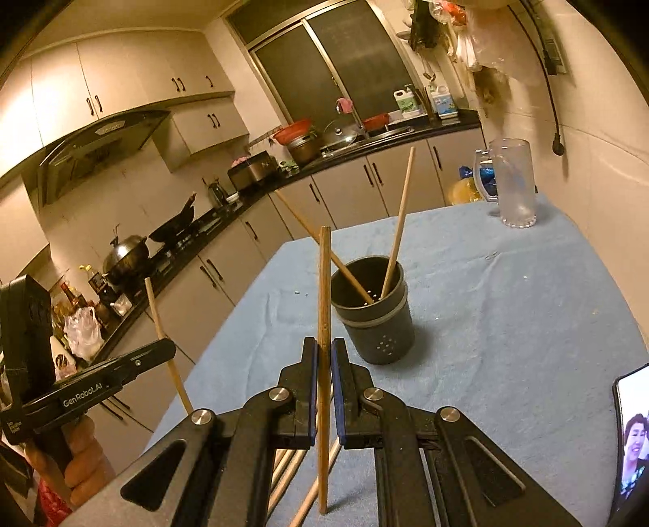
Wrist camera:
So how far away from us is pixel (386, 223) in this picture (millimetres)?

540 mm.

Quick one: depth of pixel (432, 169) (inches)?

46.9 in.

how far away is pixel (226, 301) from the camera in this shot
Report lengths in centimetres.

121.7 cm.

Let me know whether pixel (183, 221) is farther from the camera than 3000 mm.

No.

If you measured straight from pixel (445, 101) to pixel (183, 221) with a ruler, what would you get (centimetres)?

178.9 cm.

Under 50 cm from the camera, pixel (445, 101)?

No.

